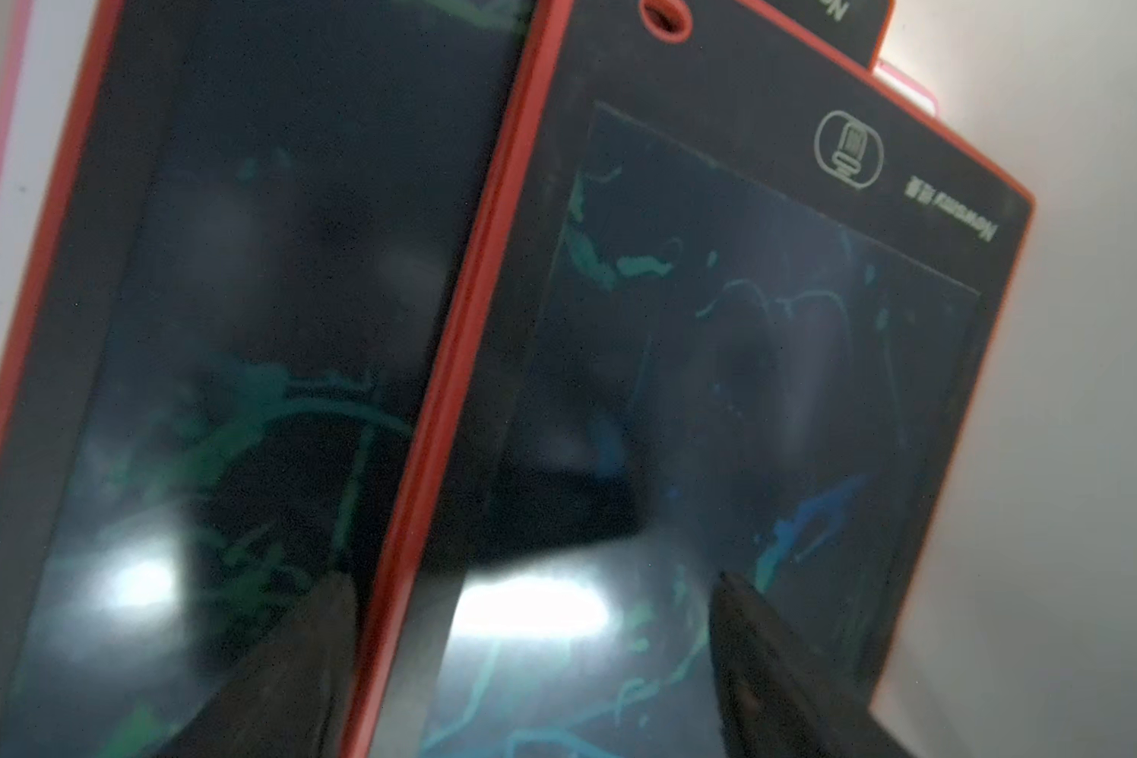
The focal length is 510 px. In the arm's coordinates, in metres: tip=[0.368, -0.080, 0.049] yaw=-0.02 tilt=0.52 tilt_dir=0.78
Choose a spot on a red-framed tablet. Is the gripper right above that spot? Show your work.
Red-framed tablet: pixel (743, 253)
Going straight down, the gripper lands at: (511, 591)
Gap right in the picture ≈ 0.052 m
Gap up in the picture ≈ 0.061 m
Picture right, in the arm's axes = (cos(yaw), sin(yaw)) = (cos(-0.02), sin(-0.02)) = (1.000, -0.020)
Picture up, in the arm's axes = (-sin(yaw), cos(yaw)) = (0.020, 1.000)
Move = gap right × picture right + gap up × picture up = 0.052 × (1.000, -0.020) + 0.061 × (0.020, 1.000) = (0.053, 0.060) m
Goal = tip + move = (0.368, -0.080) + (0.053, 0.060) = (0.421, -0.020) m
Length of the move = √(0.053² + 0.060²) = 0.080 m
Lined up (within 0.02 m)? 0.080 ≥ 0.02, so no
